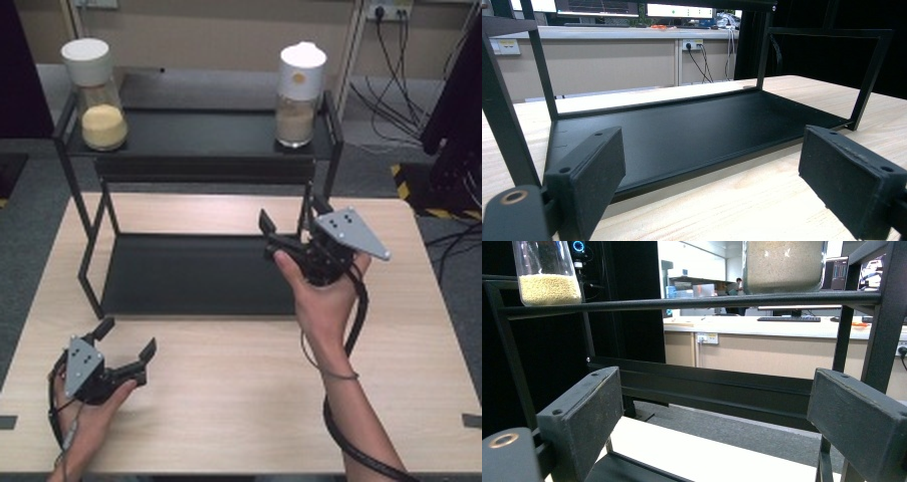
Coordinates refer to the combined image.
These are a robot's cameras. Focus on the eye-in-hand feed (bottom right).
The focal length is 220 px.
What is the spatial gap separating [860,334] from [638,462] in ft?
4.103

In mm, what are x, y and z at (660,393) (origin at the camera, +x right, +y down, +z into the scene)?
(-46, 44, 306)

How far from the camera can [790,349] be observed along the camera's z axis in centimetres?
133.4

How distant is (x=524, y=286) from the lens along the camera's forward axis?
23.4cm

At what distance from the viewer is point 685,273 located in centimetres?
517.1

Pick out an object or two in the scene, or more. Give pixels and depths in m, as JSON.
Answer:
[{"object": "top shelf rail", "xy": [682, 302], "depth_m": 0.151}, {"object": "beige jar", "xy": [783, 264], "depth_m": 0.134}, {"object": "yellow jar", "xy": [549, 281], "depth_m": 0.234}]

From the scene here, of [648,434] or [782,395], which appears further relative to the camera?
[648,434]

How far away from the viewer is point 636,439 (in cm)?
47.9

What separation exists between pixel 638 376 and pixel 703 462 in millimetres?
210

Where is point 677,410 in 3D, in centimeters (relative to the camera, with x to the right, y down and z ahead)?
(-13.2, 40.6, 185.9)

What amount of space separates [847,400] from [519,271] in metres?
0.309

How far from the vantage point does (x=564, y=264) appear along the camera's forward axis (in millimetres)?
244

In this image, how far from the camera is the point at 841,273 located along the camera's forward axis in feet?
5.234

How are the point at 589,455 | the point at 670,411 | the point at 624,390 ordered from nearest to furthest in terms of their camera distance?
the point at 589,455 → the point at 624,390 → the point at 670,411

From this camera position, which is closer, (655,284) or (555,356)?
(555,356)

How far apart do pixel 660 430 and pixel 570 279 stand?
1.203ft

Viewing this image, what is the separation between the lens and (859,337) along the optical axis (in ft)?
3.693

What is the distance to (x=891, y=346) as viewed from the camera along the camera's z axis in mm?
125
